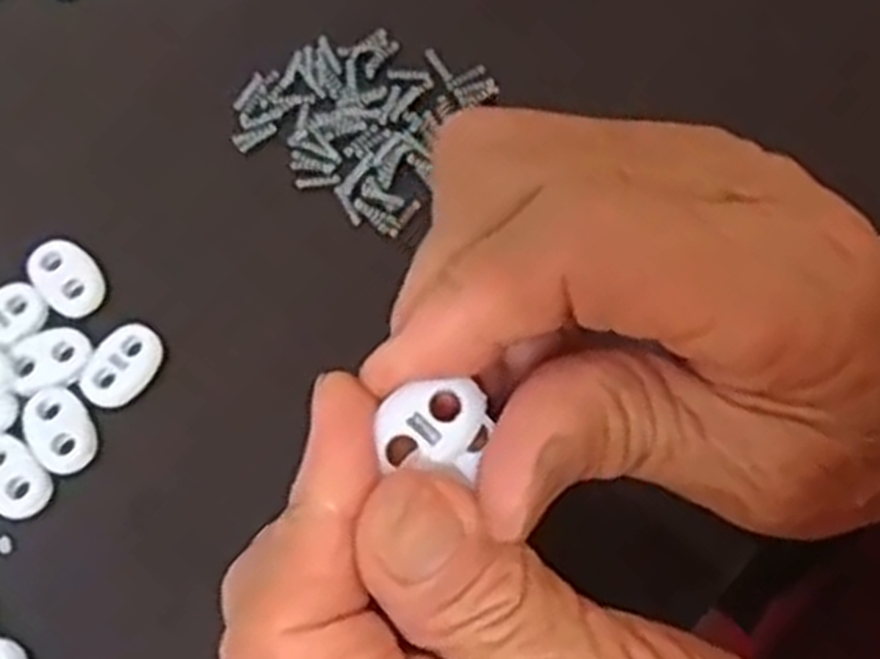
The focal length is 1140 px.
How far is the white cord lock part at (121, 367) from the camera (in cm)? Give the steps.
Edge pixels: (153, 331), (91, 404)
Real size ~ 2.4 cm
Size in the image = sqrt((153 - 91)**2 + (404 - 331)**2) = 96 px
Distance = focal length * real size / size in the image = 1140 * 2.4 / 96 = 28.5 cm
